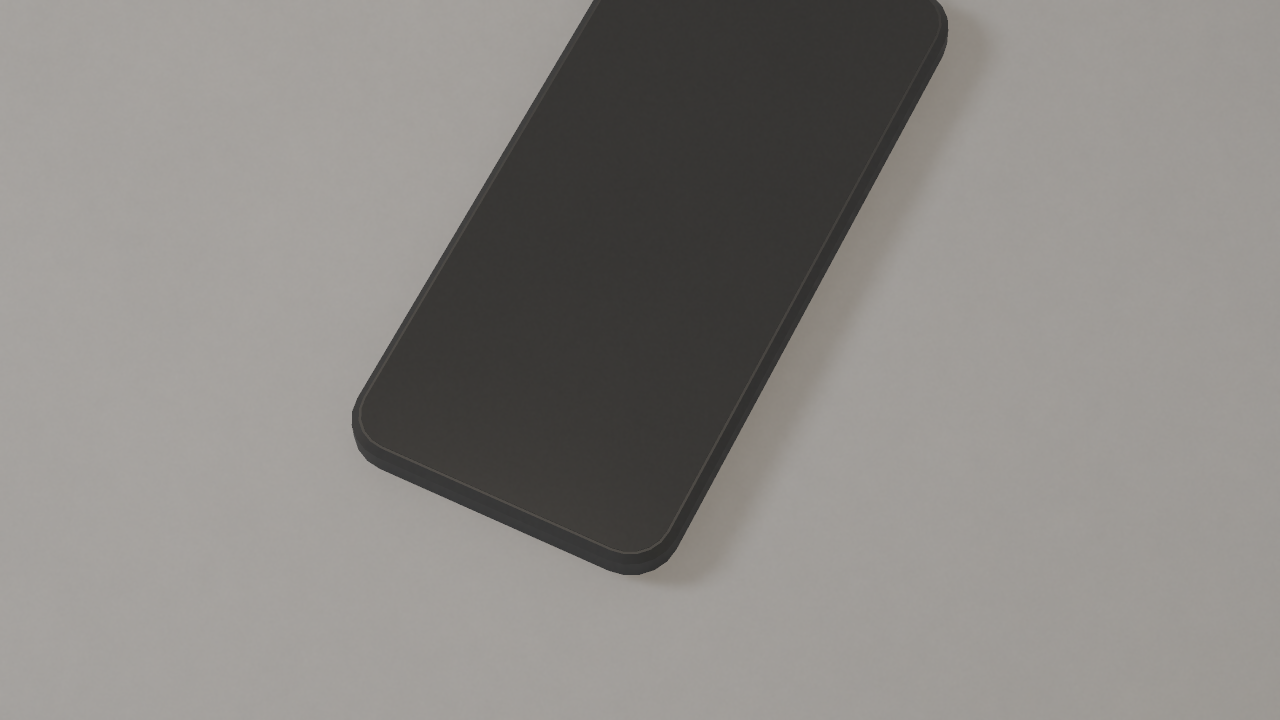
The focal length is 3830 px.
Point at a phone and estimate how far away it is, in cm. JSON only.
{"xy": [643, 263], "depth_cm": 77.2}
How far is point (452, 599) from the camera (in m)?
0.747
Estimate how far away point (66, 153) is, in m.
0.796
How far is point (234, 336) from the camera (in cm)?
77.5
